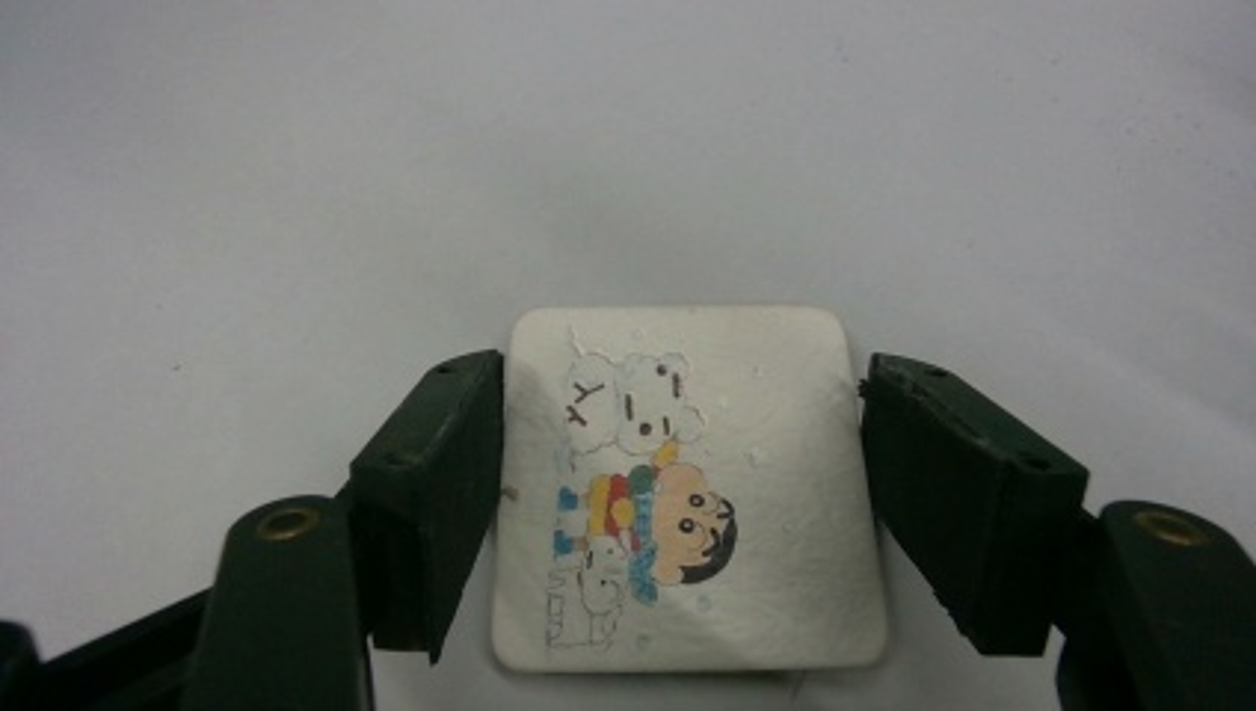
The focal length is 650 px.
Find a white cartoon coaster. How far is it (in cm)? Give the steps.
Location: (685, 543)
Endpoints: (505, 490), (866, 490)
Span in the image = 866 − 505 = 361 px
Actual span ≈ 4.9 cm
Depth = focal length × actual span / span in the image = 650 × 4.9 / 361 = 8.8 cm
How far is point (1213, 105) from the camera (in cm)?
13.7
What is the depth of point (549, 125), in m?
0.14
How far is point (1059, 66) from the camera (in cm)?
14.1
